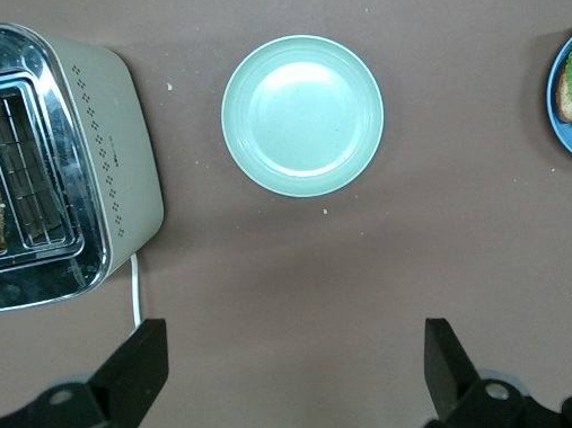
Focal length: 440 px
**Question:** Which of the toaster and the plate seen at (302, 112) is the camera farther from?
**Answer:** plate

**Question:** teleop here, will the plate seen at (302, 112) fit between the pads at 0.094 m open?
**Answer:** no

